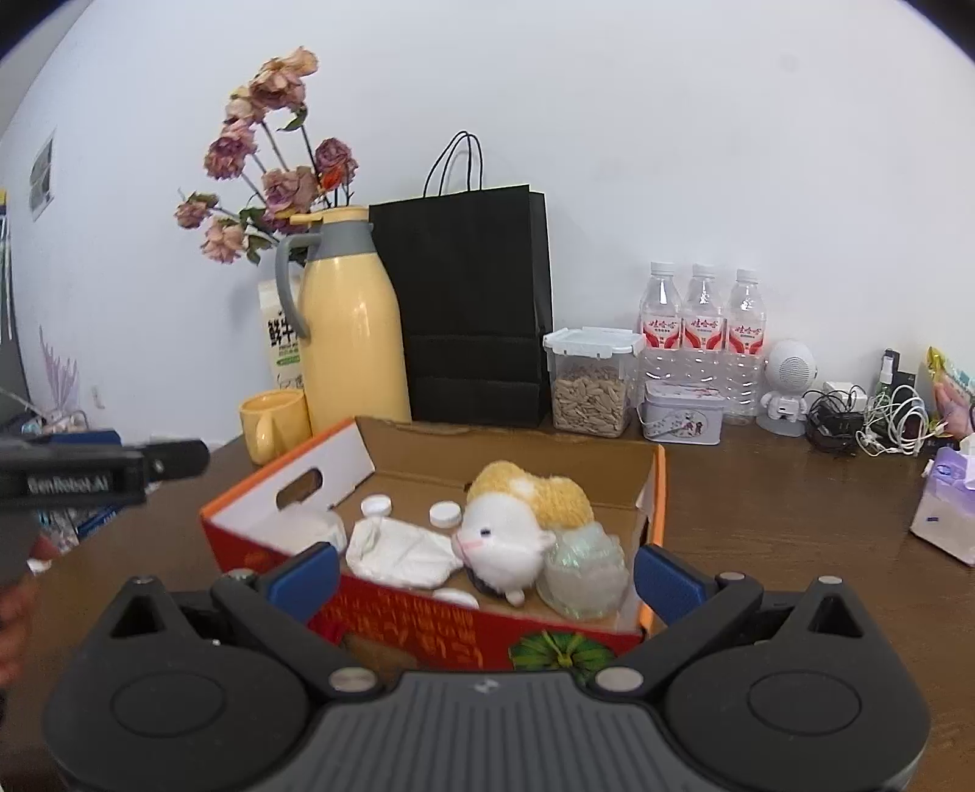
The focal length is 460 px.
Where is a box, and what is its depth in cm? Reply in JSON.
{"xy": [590, 361], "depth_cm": 55.0}
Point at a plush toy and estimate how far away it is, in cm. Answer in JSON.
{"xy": [503, 540], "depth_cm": 28.7}
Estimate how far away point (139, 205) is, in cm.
83.1
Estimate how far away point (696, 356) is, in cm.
58.1
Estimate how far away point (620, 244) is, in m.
0.601
